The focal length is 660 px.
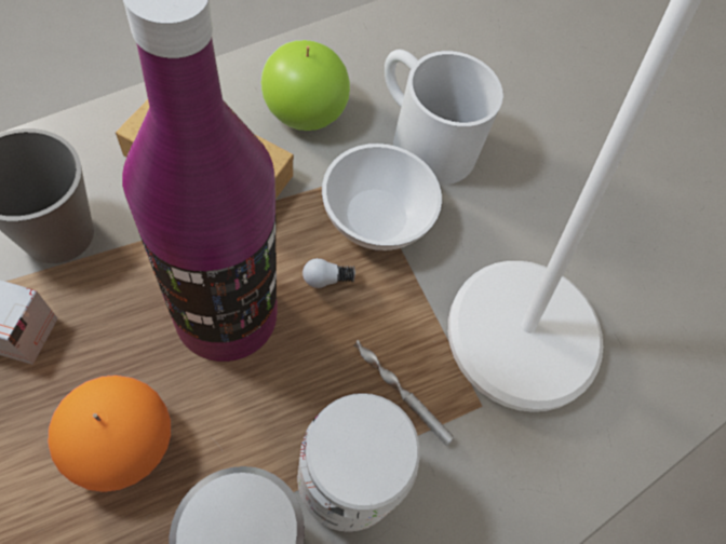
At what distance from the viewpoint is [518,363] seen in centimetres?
50.1

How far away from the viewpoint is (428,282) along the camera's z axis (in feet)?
1.79

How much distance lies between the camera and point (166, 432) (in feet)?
1.41

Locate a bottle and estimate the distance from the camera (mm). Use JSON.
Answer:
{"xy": [200, 188], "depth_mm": 313}

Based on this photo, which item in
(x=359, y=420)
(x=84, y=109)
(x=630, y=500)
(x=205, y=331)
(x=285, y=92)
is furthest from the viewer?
(x=84, y=109)

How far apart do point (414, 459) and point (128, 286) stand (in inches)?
10.46

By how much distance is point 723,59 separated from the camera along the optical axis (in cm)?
70.8

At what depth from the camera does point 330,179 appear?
54.1 centimetres

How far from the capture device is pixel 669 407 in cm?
51.8

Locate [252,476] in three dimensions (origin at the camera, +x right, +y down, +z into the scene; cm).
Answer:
(-5.7, 10.5, 34.5)

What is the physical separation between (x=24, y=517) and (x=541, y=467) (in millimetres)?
352

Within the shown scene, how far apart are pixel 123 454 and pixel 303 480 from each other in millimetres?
108

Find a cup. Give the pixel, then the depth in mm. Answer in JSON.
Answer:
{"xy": [29, 187], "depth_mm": 510}

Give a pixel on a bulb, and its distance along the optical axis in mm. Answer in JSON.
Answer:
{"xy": [326, 273], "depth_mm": 515}

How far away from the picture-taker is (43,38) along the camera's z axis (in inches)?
67.58

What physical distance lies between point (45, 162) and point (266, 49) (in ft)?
0.78

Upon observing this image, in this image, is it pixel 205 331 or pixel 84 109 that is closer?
pixel 205 331

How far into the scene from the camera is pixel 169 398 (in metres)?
0.48

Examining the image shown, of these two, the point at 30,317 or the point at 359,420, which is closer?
the point at 359,420

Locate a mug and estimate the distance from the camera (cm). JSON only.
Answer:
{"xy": [448, 98], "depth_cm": 59.7}

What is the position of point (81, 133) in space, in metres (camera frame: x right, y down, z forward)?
(-0.236, -0.117, 0.572)
